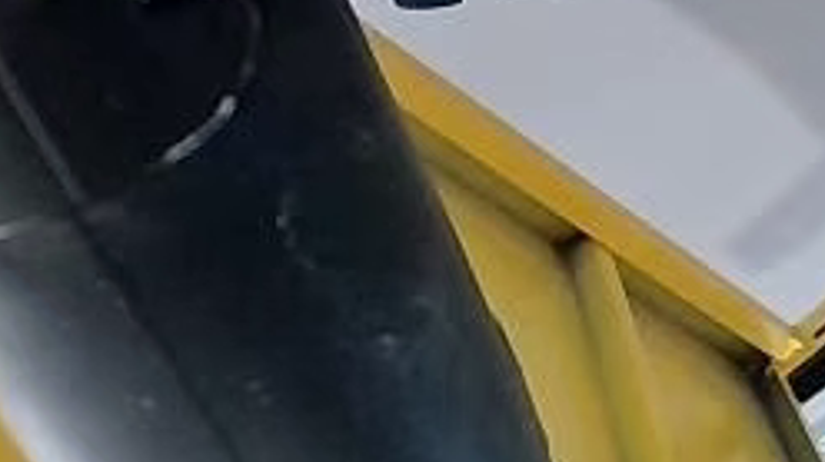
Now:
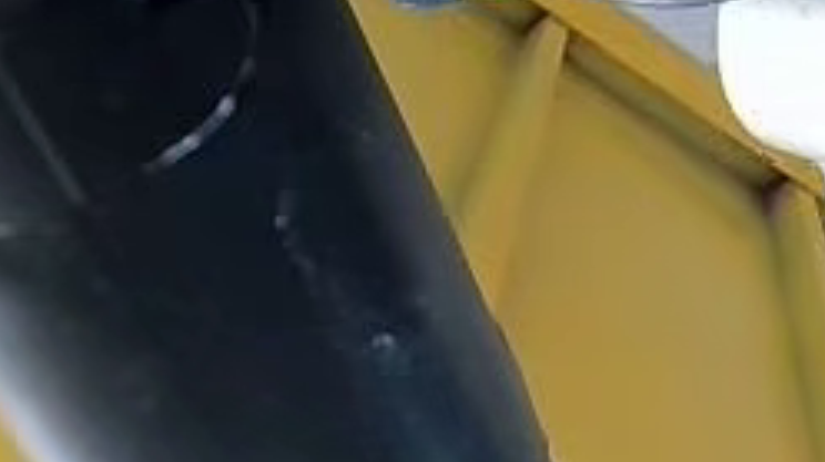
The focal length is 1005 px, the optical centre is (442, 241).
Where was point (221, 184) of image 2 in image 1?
on the gripper
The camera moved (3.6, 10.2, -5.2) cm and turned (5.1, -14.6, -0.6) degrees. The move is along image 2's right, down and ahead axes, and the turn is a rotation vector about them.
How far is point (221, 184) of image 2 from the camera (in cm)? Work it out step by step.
Same point in image 1: it moves with the camera, so can't triangulate
Depth ~ 5.3 cm
